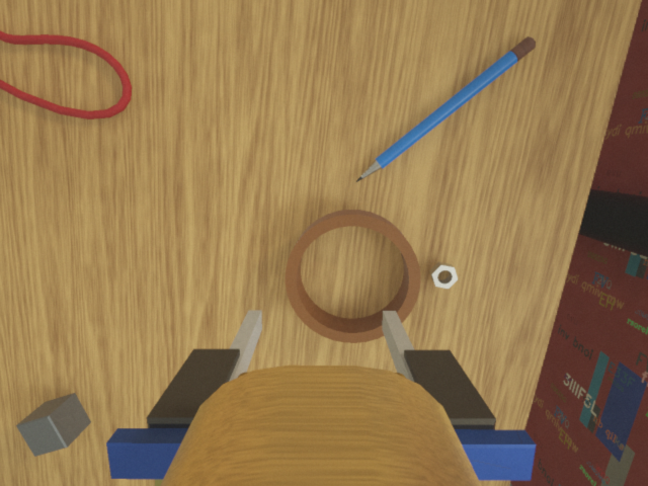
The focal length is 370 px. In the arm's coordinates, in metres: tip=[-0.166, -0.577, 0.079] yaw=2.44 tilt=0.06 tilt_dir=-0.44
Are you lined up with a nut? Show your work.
Nut: pixel (446, 281)
Spot straight below the gripper: (331, 256)
Gap right in the image ≈ 0.083 m
Gap up in the image ≈ -0.015 m
Image right, in the arm's axes = (cos(yaw), sin(yaw)) = (cos(2.44), sin(2.44)) = (-0.764, 0.645)
Image up, in the arm's axes = (-sin(yaw), cos(yaw)) = (-0.645, -0.764)
Move = gap right × image right + gap up × image up = 0.083 × (-0.764, 0.645) + (-0.015) × (-0.645, -0.764) = (-0.054, 0.065) m
New position = tip + move = (-0.166, -0.577) + (-0.054, 0.065) = (-0.220, -0.512) m
Distance to move = √((-0.054)² + 0.065²) = 0.085 m
Lined up (within 0.02 m)? 0.085 ≥ 0.02, so no
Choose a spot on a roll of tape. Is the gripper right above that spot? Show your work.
Roll of tape: pixel (351, 325)
Spot straight below the gripper: (331, 256)
Gap right in the image ≈ 0.016 m
Gap up in the image ≈ -0.048 m
Image right, in the arm's axes = (cos(yaw), sin(yaw)) = (cos(2.44), sin(2.44)) = (-0.764, 0.645)
Image up, in the arm's axes = (-sin(yaw), cos(yaw)) = (-0.645, -0.764)
Move = gap right × image right + gap up × image up = 0.016 × (-0.764, 0.645) + (-0.048) × (-0.645, -0.764) = (0.019, 0.047) m
New position = tip + move = (-0.166, -0.577) + (0.019, 0.047) = (-0.147, -0.530) m
Distance to move = √(0.019² + 0.047²) = 0.051 m
Lined up (within 0.02 m)? 0.051 ≥ 0.02, so no
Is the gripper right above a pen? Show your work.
Pen: pixel (452, 105)
Spot straight below the gripper: (331, 256)
Gap right in the image ≈ 0.075 m
Gap up in the image ≈ 0.104 m
Image right, in the arm's axes = (cos(yaw), sin(yaw)) = (cos(2.44), sin(2.44)) = (-0.764, 0.645)
Image up, in the arm's axes = (-sin(yaw), cos(yaw)) = (-0.645, -0.764)
Move = gap right × image right + gap up × image up = 0.075 × (-0.764, 0.645) + 0.104 × (-0.645, -0.764) = (-0.124, -0.031) m
New position = tip + move = (-0.166, -0.577) + (-0.124, -0.031) = (-0.290, -0.608) m
Distance to move = √((-0.124)² + (-0.031)²) = 0.128 m
Lined up (within 0.02 m)? 0.128 ≥ 0.02, so no
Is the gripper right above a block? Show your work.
Block: pixel (54, 424)
Spot straight below the gripper: (331, 256)
Gap right in the image ≈ -0.210 m
Gap up in the image ≈ -0.131 m
Image right, in the arm's axes = (cos(yaw), sin(yaw)) = (cos(2.44), sin(2.44)) = (-0.764, 0.645)
Image up, in the arm's axes = (-sin(yaw), cos(yaw)) = (-0.645, -0.764)
Move = gap right × image right + gap up × image up = -0.210 × (-0.764, 0.645) + (-0.131) × (-0.645, -0.764) = (0.245, -0.035) m
New position = tip + move = (-0.166, -0.577) + (0.245, -0.035) = (0.079, -0.612) m
Distance to move = √(0.245² + (-0.035)²) = 0.247 m
Lined up (within 0.02 m)? 0.247 ≥ 0.02, so no
